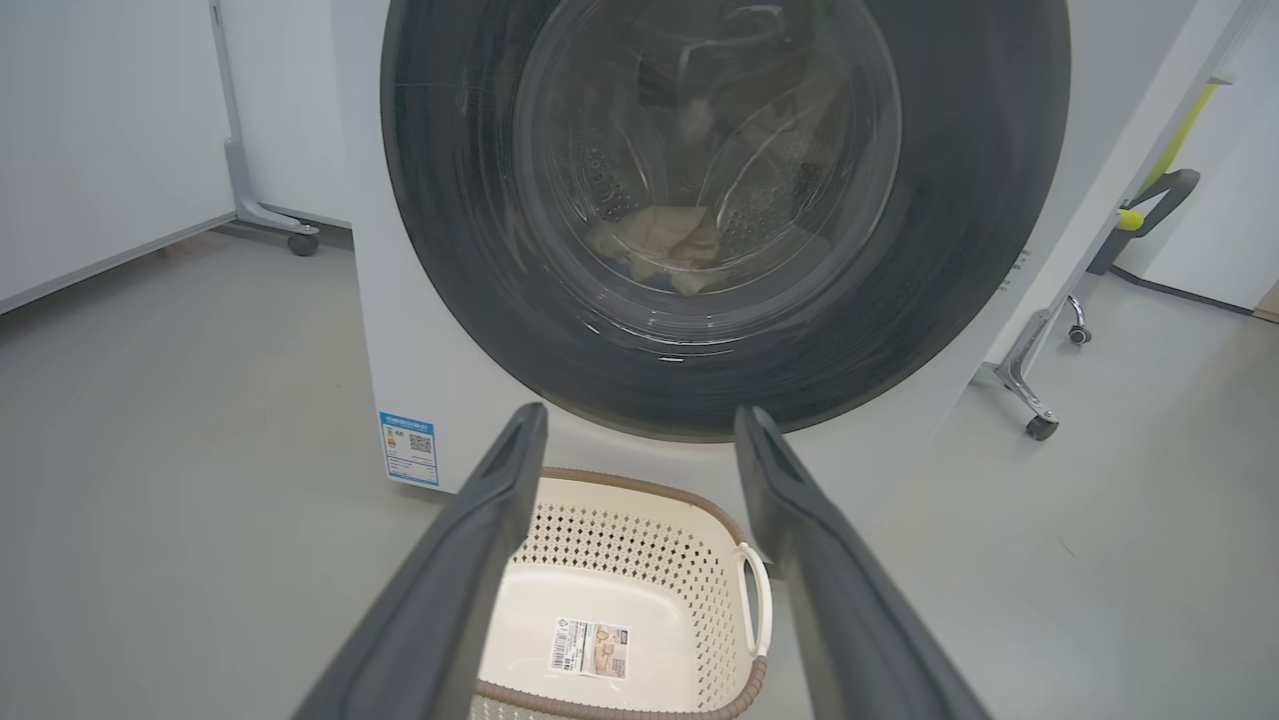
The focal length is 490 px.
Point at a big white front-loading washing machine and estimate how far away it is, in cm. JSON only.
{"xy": [659, 286], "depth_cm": 47.7}
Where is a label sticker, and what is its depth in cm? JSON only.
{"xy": [406, 433], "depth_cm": 56.9}
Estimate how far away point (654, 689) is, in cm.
48.1
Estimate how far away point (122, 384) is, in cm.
70.9
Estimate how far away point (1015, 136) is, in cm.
30.7
